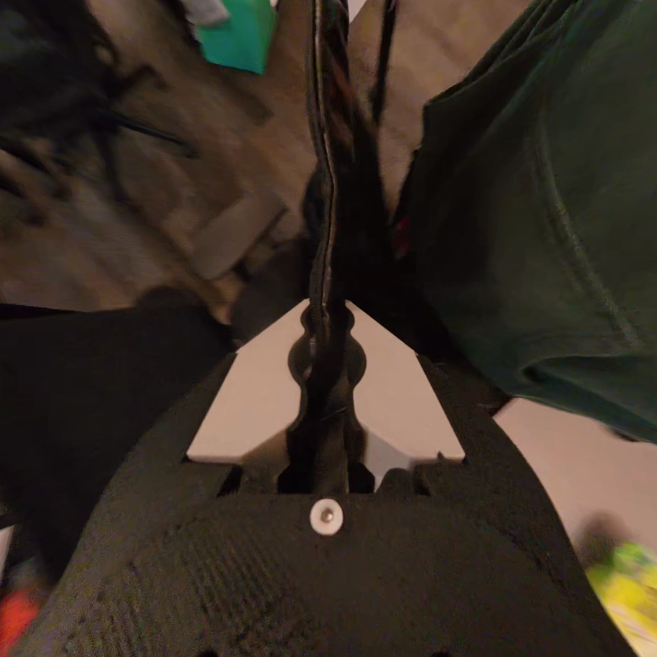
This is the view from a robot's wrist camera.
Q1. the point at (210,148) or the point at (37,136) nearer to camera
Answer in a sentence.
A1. Looking at the point at (210,148) and the point at (37,136), what sits nearer the lens is the point at (37,136).

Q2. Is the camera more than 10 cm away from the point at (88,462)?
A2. Yes

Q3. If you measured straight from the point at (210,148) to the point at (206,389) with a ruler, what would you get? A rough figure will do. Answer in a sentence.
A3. A string stretched from the point at (210,148) to the point at (206,389) would measure 163 cm.

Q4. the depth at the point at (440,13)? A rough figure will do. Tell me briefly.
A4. The camera depth at the point at (440,13) is 129 cm.

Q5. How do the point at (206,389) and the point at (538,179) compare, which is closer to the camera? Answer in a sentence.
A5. Looking at the point at (206,389) and the point at (538,179), the camera sits closer to the point at (206,389).

